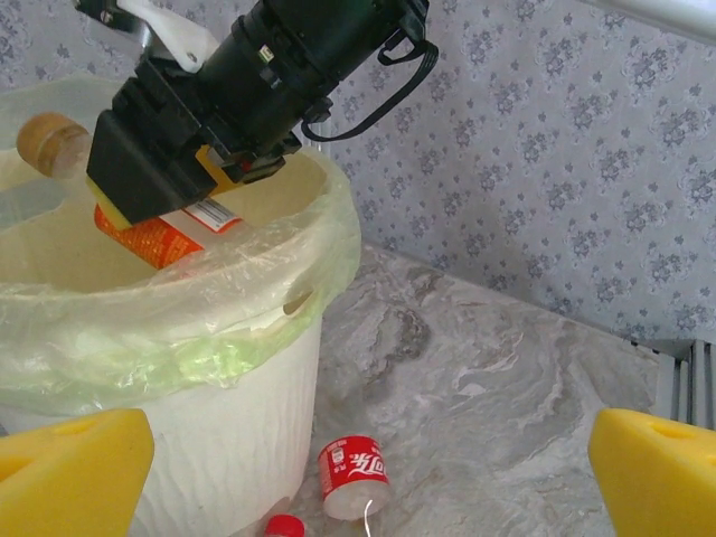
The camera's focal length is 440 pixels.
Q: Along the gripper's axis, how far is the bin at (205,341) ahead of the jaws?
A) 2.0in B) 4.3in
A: B
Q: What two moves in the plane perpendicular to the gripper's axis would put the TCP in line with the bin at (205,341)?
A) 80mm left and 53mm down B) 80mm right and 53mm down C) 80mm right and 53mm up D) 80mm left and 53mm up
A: A
